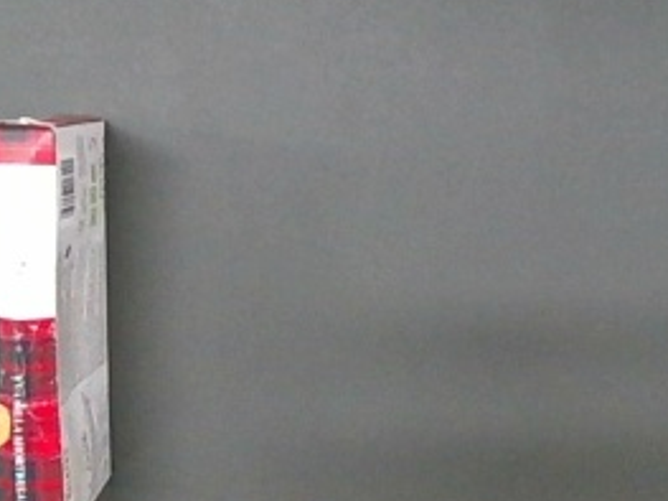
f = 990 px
ok so point (62, 108) and point (49, 410), which one is further away from the camera in this shot
Point (62, 108)
Tell me the distance from the viewpoint to point (168, 481). Report lengths in cm. Round it.
Approximately 57 centimeters
Could you work out the distance between point (638, 217) and point (168, 481)? Report lengths in cm. Round it.
Approximately 30 centimeters
From the camera, how far is point (67, 31)? Report lengths in cm. Round it.
Approximately 53 centimeters
